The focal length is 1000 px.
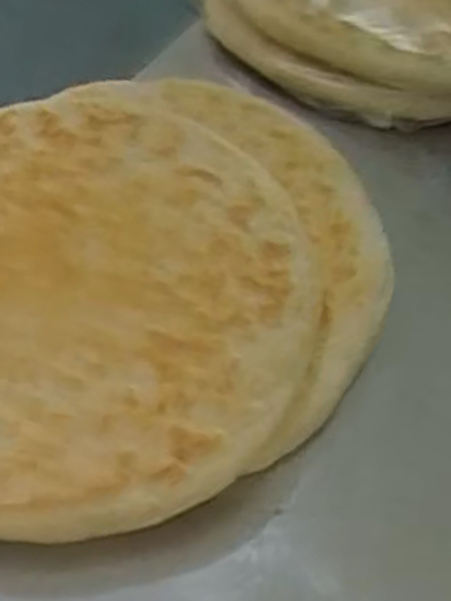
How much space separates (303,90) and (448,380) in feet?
0.65

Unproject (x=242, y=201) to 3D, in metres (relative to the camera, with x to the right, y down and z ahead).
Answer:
(0.009, -0.054, 0.538)

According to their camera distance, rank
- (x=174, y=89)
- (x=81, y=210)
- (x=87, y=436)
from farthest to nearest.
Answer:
(x=174, y=89) → (x=81, y=210) → (x=87, y=436)

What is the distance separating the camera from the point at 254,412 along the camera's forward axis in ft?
1.60

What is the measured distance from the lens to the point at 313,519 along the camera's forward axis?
19.60 inches

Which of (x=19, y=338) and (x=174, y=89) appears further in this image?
(x=174, y=89)

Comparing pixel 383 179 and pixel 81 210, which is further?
pixel 383 179

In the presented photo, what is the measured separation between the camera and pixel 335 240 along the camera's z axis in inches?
21.46

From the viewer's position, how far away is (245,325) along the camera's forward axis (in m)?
0.51

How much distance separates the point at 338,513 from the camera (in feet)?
1.64

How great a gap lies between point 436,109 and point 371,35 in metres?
0.06

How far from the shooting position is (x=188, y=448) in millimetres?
475

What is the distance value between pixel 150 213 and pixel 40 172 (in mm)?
67

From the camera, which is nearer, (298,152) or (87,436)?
(87,436)

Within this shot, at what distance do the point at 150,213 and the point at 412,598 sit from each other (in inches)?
9.02

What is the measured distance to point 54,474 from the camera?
0.47 meters

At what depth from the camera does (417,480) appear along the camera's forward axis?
19.90 inches

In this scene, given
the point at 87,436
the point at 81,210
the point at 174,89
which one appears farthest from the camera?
the point at 174,89

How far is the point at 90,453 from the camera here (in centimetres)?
47.1

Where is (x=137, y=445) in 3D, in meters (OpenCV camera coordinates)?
(-0.041, 0.067, 0.473)

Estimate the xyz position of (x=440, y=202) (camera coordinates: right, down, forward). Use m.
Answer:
(0.124, -0.057, 0.584)

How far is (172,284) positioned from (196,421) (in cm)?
7.5

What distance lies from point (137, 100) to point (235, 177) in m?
0.09
